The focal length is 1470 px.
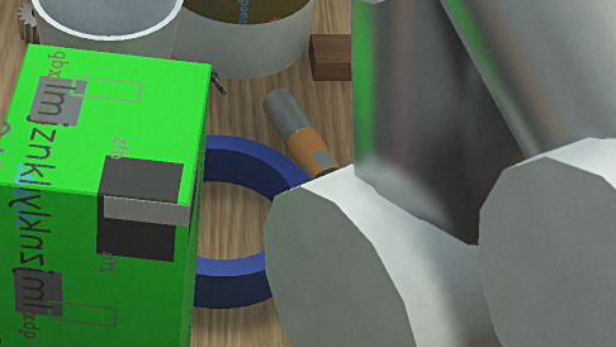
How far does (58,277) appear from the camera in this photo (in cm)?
52.7

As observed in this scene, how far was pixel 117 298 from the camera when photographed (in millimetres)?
533

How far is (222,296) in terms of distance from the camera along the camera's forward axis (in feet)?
2.306

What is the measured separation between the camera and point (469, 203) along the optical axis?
0.431 m

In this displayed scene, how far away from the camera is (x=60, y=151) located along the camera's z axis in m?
0.508

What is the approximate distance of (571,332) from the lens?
37.5 centimetres

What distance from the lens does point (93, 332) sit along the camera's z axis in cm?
54.8

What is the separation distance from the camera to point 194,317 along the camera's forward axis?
704mm
